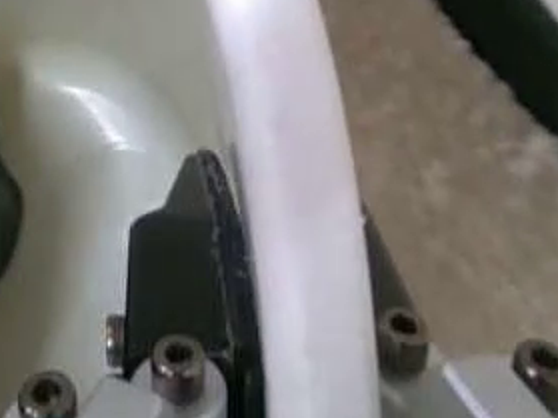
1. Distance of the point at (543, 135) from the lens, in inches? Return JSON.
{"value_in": 16.0}
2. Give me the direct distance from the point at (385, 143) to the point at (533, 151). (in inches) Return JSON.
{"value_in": 3.3}
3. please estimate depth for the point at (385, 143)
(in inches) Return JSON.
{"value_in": 15.4}
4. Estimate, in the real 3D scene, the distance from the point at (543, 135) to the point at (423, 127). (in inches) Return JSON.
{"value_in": 2.7}
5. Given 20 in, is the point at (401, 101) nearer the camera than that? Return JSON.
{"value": true}
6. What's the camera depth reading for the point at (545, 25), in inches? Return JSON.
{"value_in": 14.5}
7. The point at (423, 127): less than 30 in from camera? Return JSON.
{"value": true}
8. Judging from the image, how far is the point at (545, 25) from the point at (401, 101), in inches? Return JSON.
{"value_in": 3.0}
